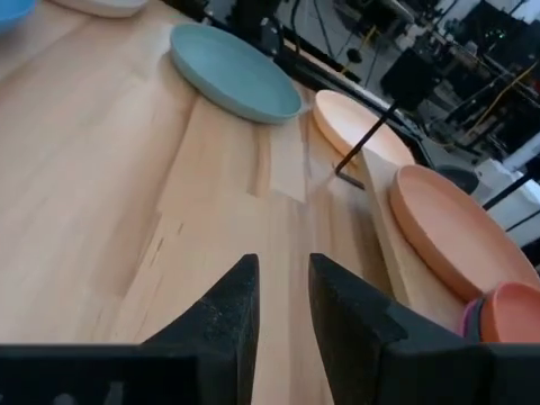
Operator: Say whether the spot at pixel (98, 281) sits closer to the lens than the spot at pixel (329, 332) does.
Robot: no
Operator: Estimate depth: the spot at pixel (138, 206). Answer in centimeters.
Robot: 24.8
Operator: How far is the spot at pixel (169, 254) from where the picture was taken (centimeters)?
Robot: 23.6
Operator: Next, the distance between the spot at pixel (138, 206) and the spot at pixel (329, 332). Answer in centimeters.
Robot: 19.4
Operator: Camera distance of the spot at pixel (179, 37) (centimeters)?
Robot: 42.0
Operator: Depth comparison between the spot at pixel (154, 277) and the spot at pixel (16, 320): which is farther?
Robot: spot at pixel (154, 277)
